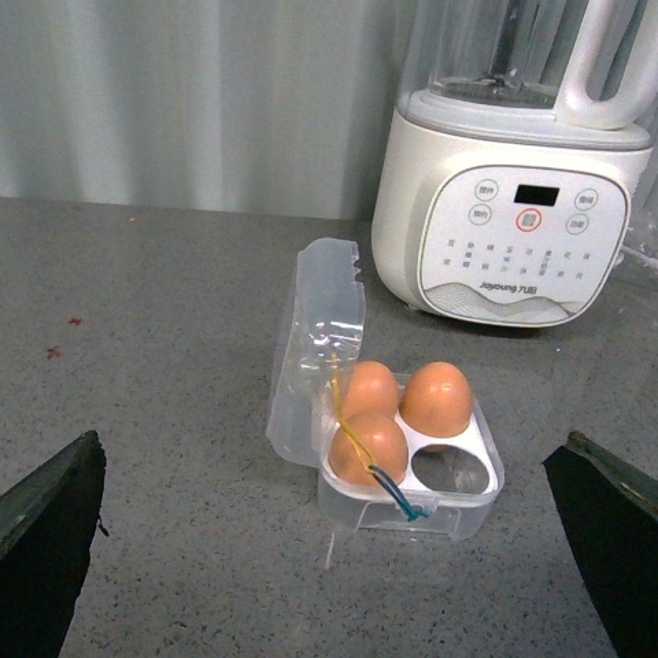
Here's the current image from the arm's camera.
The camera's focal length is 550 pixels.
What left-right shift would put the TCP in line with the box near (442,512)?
3.1 in right, approximately.
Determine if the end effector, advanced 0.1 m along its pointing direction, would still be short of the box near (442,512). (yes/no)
yes
